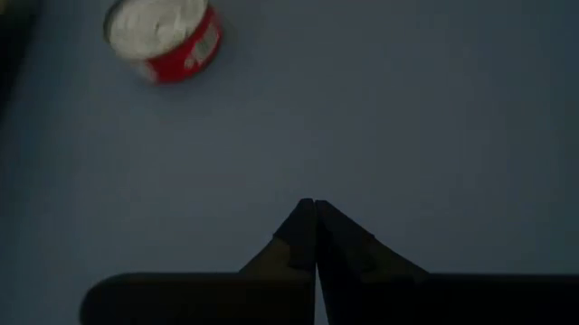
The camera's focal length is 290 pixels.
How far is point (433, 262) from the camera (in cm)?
15.8
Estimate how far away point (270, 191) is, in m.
0.187
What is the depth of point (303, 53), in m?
0.221
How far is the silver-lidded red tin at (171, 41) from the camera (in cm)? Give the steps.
Real span ~ 8.1 cm
Edge pixels: (108, 41), (220, 41)
Span in pixels = 220 - 108 = 112 px
Depth = focal length * real span / span in pixels = 290 * 8.1 / 112 = 21.0 cm
